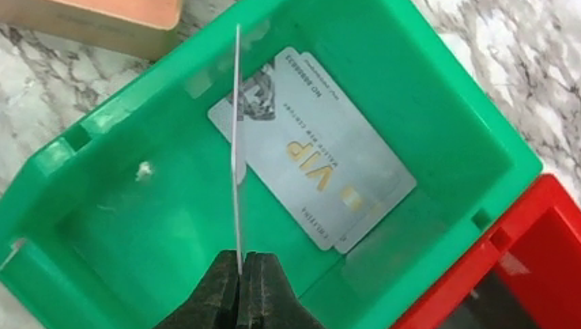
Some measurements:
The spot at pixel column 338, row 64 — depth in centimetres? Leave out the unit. 28
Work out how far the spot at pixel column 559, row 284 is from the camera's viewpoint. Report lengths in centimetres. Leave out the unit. 26
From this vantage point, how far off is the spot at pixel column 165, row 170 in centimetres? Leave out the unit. 27
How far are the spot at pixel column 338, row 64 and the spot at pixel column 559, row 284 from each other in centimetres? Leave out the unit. 14
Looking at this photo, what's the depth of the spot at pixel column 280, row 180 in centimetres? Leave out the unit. 28
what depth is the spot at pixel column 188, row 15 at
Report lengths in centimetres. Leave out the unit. 28
